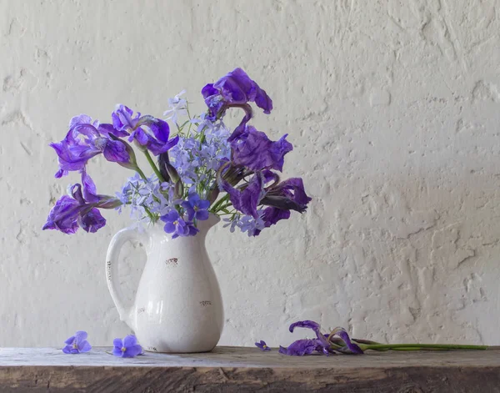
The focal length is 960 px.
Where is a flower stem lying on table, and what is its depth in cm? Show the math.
Position in the image: (353, 345)
Edges: (255, 344), (497, 347)
Size in the image = √((497 − 255)² + (347 − 344)²) = 242 px
True size ≈ 32.6 cm
Distance from the camera = focal length × true size / size in the image = 960 × 32.6 / 242 = 129.3 cm
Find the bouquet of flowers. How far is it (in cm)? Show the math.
Position in the image: (183, 166)
Edges: (56, 173), (283, 158)
Size in the image = √((283 − 56)² + (173 − 158)²) = 227 px
True size ≈ 30.1 cm
Distance from the camera = focal length × true size / size in the image = 960 × 30.1 / 227 = 127.3 cm
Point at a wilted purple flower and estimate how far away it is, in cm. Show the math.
Position in the image: (91, 145)
Edges: (51, 146), (129, 146)
Size in the image = 129 − 51 = 78 px
True size ≈ 10.2 cm
Distance from the camera = focal length × true size / size in the image = 960 × 10.2 / 78 = 125.5 cm
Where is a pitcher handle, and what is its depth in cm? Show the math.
Position in the image: (114, 271)
Edges: (120, 319), (122, 229)
Size in the image = √((122 − 120)² + (319 − 229)²) = 90 px
True size ≈ 12.5 cm
Distance from the camera = focal length × true size / size in the image = 960 × 12.5 / 90 = 133.3 cm
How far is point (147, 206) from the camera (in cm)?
126.6
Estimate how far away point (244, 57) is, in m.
1.58
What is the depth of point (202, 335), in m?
1.27
